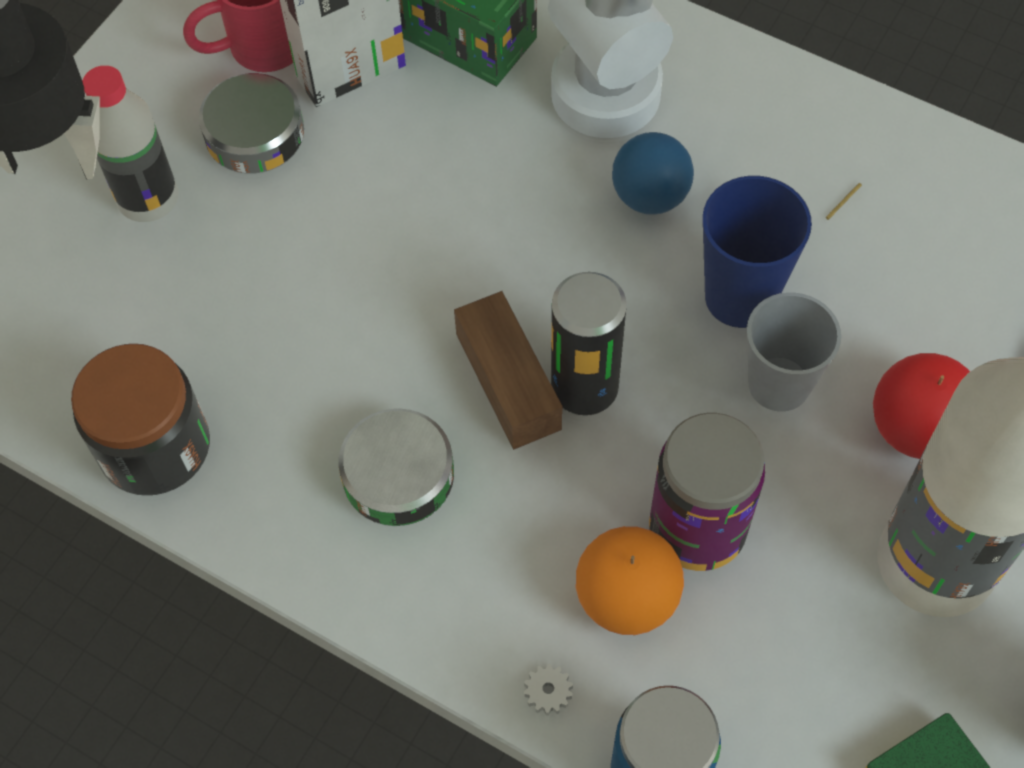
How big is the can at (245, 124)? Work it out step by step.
True span ≈ 8.3 cm
Edge pixels: (204, 136), (300, 109)
Apparent span = sqrt((300 - 204)^2 + (136 - 109)^2) = 100 px
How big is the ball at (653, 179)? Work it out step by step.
True span ≈ 6.5 cm
Edge pixels: (653, 132), (653, 214)
Apparent span = 214 - 132 = 82 px
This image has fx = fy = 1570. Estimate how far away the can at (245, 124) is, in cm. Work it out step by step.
Distance from the camera = focal length * true span / apparent span = 1570 * 8.3 / 100 = 130.3 cm
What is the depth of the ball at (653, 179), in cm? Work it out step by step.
Distance from the camera = focal length * true span / apparent span = 1570 * 6.5 / 82 = 124.5 cm
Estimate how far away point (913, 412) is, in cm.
113.9
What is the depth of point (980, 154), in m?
1.32
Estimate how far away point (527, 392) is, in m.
1.18
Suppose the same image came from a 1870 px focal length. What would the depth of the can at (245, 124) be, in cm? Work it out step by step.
Distance from the camera = focal length * true span / apparent span = 1870 * 8.3 / 100 = 155.2 cm
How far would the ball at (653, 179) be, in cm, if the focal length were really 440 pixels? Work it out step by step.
Distance from the camera = focal length * true span / apparent span = 440 * 6.5 / 82 = 34.9 cm
